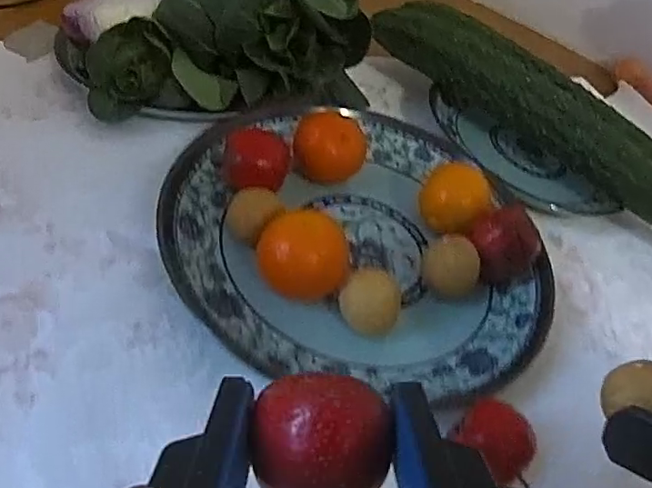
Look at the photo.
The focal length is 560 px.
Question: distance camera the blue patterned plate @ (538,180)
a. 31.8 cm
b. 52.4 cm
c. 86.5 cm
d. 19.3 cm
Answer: a.

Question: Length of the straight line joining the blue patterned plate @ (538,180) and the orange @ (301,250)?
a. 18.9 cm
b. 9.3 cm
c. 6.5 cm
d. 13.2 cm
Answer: a.

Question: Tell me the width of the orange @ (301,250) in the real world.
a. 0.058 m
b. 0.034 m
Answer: b.

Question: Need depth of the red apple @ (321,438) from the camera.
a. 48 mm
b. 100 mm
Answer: b.

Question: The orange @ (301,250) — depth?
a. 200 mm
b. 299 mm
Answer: a.

